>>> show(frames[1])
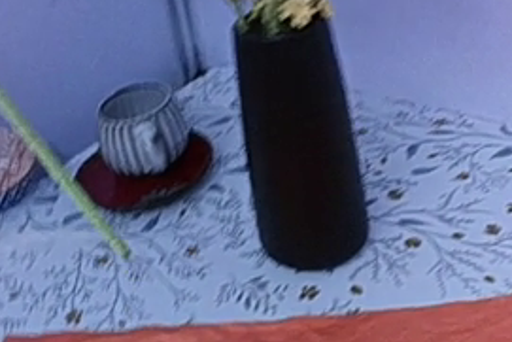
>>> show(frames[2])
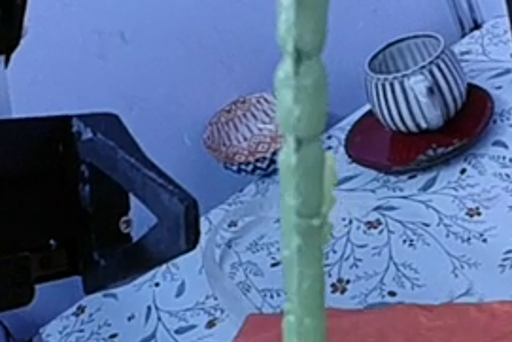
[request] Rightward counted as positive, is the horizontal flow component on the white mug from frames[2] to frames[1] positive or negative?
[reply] Negative
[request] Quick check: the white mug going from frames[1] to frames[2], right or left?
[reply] Right
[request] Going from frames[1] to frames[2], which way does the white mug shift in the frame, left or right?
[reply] Right
